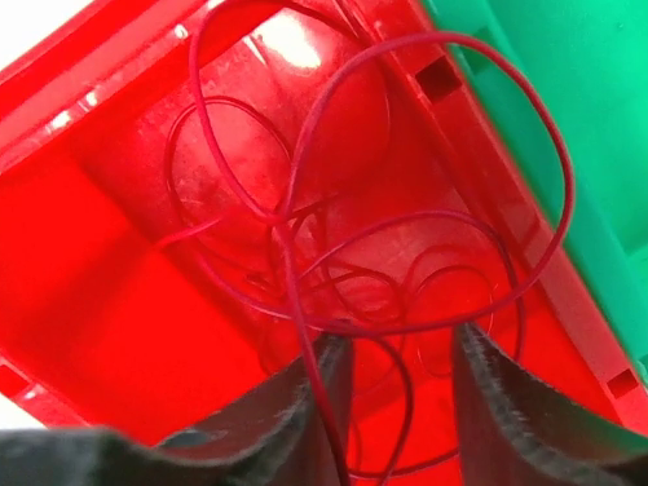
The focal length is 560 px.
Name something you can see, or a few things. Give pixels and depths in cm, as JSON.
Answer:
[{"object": "red bin", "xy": [51, 272], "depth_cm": 15.2}]

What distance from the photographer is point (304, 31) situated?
0.568ft

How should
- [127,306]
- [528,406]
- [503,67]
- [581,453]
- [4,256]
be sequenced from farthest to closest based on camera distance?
[127,306]
[4,256]
[503,67]
[528,406]
[581,453]

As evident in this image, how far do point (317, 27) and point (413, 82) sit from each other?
3.09 inches

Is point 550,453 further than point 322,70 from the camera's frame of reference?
No

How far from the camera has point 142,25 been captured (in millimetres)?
138

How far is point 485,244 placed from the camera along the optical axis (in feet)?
0.637

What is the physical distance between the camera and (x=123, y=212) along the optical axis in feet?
0.636

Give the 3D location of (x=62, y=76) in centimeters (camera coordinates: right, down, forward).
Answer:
(-6.2, -4.0, 14.5)

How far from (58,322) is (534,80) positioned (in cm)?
15.5

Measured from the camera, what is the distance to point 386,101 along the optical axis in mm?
179

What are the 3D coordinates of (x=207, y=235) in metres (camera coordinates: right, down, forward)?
(-0.038, -0.002, 0.197)

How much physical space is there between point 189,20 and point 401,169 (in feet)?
0.266

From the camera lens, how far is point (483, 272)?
7.80 inches

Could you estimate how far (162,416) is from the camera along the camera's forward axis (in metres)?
0.152

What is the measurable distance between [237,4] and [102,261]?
0.082m

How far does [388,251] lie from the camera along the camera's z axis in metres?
0.198

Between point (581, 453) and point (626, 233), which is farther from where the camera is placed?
point (626, 233)
